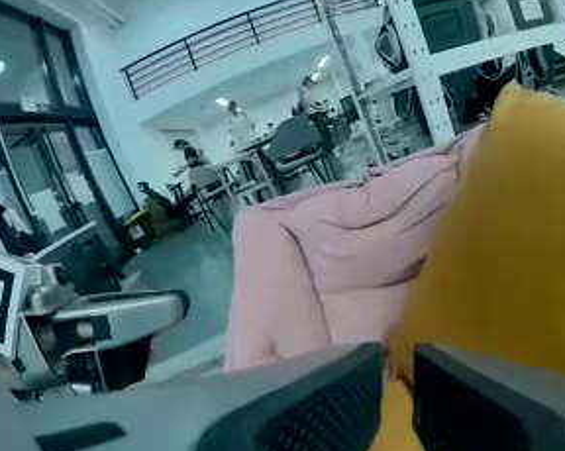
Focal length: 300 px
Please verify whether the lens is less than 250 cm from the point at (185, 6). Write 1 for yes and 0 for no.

0

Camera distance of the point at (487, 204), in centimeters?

28.4 cm

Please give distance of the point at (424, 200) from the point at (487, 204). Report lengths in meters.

0.231 m

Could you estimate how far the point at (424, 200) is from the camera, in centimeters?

51.2 cm

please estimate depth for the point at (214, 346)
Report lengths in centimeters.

147.4 cm

